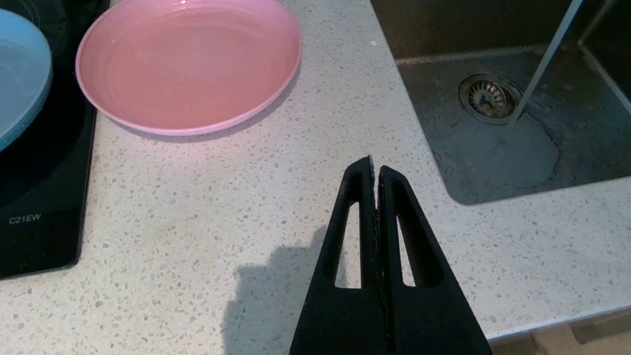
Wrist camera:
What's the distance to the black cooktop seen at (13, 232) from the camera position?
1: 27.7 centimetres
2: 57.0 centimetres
1
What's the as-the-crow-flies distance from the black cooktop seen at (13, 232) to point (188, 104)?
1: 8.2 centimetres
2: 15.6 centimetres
2
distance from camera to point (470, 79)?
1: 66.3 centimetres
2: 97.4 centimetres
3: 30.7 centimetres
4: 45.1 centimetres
1
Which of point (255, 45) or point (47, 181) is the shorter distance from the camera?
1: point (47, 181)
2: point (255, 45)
1
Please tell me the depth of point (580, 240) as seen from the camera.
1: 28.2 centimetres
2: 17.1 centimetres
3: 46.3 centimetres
1
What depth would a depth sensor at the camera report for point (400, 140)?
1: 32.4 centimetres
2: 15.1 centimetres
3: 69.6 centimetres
1
